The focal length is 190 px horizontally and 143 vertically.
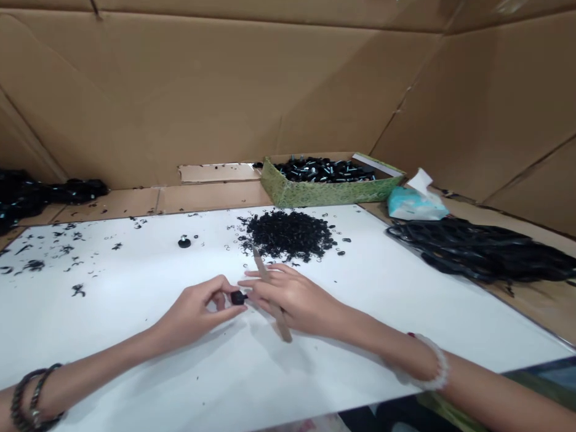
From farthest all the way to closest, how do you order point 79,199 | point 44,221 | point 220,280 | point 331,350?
point 79,199
point 44,221
point 331,350
point 220,280

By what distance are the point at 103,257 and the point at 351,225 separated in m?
0.536

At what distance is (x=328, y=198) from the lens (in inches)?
21.01

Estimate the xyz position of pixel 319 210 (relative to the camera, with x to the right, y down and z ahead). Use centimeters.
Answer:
(7.7, -2.2, 55.8)

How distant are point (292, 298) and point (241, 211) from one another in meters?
0.316

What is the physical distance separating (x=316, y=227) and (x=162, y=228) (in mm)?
341

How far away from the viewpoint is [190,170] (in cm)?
61.6

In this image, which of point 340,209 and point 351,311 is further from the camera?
point 340,209

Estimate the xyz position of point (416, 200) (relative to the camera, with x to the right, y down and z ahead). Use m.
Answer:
(0.276, -0.046, 0.538)

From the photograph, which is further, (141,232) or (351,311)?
(141,232)

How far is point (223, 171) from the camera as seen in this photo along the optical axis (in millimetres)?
675

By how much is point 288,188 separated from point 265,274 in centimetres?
27.8

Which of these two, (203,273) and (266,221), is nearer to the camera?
(203,273)

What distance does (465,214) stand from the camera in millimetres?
588

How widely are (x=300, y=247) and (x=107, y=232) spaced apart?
0.412 meters

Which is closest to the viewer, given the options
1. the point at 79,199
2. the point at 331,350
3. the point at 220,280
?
the point at 220,280

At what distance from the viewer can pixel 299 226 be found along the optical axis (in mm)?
423

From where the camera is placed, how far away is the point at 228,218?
17.84 inches

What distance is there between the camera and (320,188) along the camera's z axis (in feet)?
1.578

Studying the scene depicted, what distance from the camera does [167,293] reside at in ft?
0.883

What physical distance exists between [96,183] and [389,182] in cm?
72.8

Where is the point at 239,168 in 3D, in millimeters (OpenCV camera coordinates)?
(-185, -246, 728)

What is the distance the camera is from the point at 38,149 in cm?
30.0
